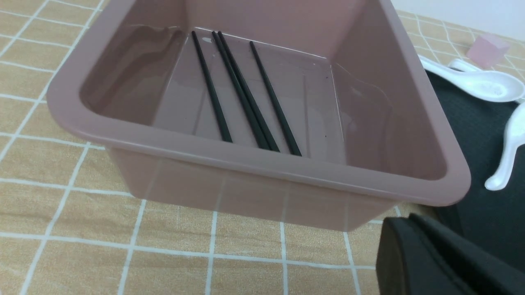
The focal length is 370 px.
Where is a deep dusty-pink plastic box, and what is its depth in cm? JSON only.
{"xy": [263, 172], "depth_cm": 18.3}
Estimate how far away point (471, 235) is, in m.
0.30
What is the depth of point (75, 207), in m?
0.24
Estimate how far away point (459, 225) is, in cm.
30.0
